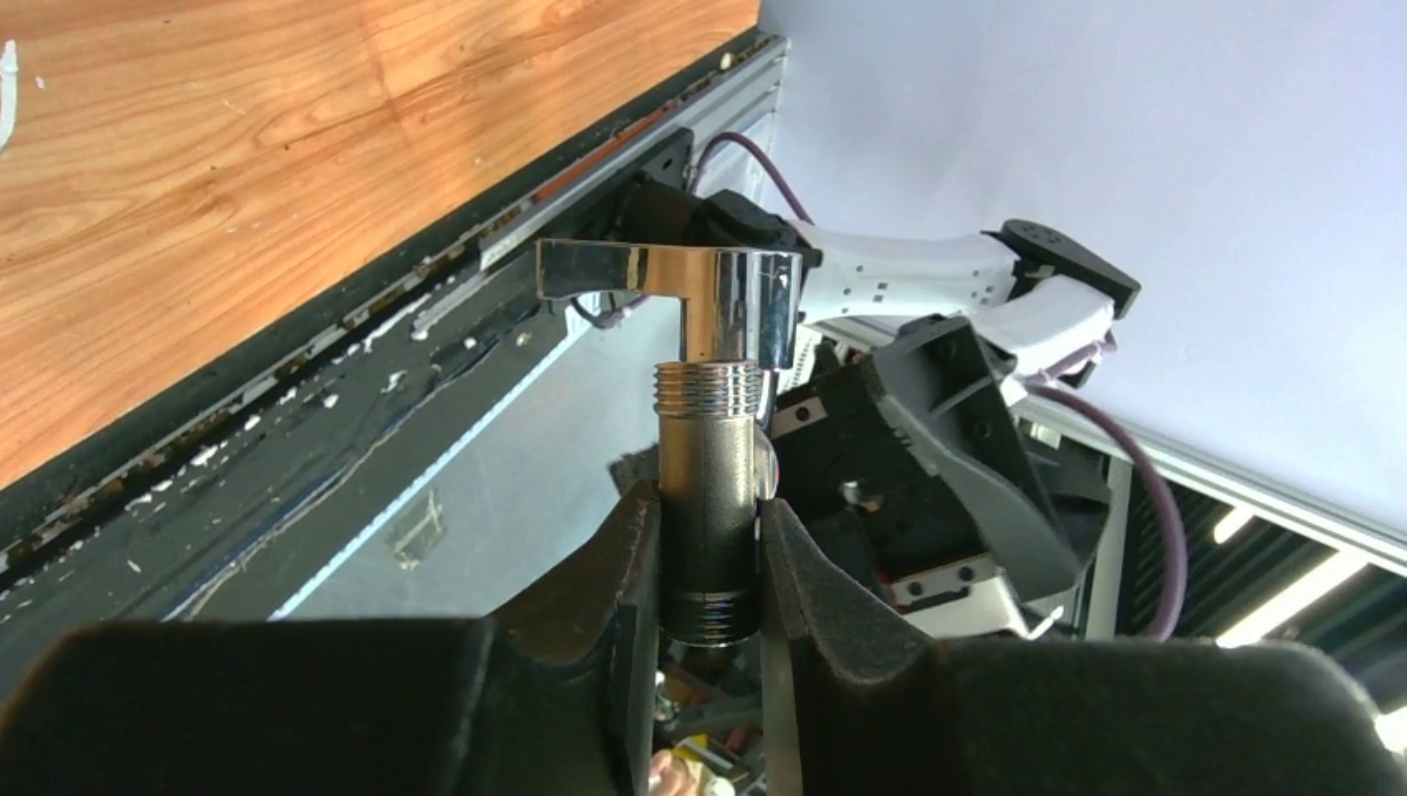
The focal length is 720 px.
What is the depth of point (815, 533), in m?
0.28
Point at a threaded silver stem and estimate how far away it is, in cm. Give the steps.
Position in the image: (701, 388)
Opposite edges: (656, 389), (760, 389)
Span in pixels = 760 - 656 = 104 px
True span ≈ 1.8 cm
Depth = focal length × true span / span in pixels = 720 × 1.8 / 104 = 12.5 cm
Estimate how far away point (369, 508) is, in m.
0.41
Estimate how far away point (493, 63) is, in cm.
35.9
